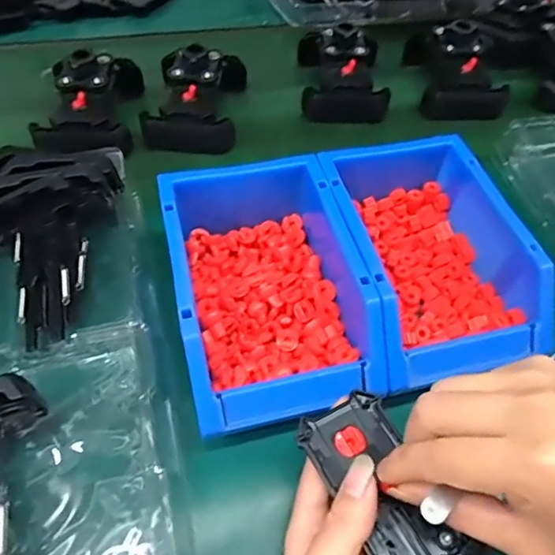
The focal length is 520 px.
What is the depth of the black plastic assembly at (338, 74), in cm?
57.4
